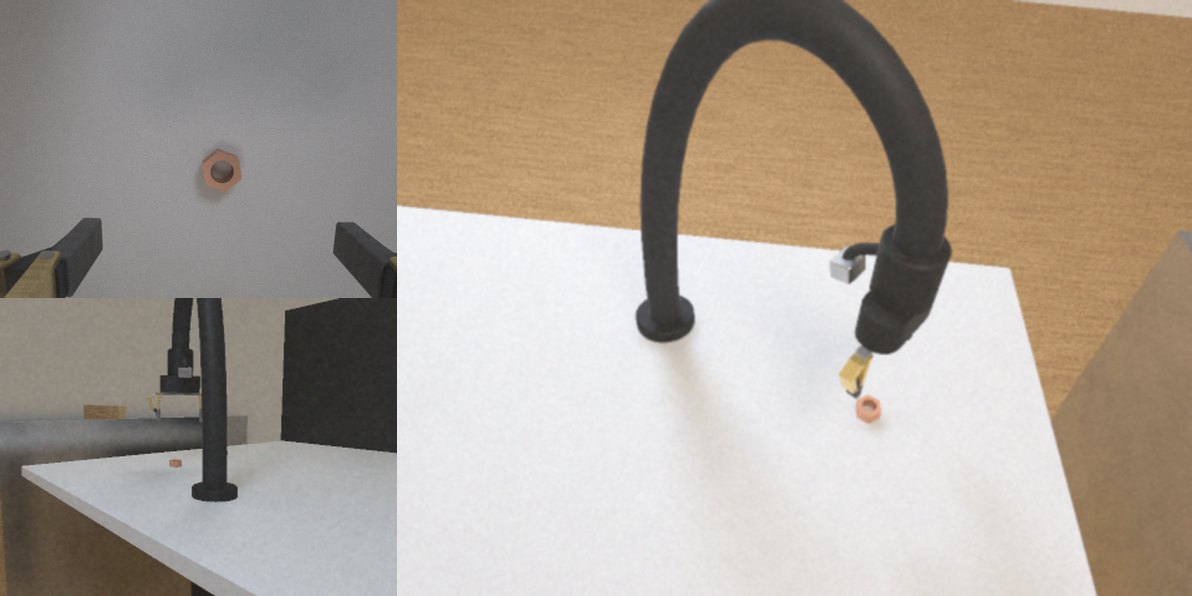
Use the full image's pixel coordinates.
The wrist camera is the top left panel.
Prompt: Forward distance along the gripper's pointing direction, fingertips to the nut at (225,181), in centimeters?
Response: 11.4cm ahead.

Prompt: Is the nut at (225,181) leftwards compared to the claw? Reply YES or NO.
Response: NO

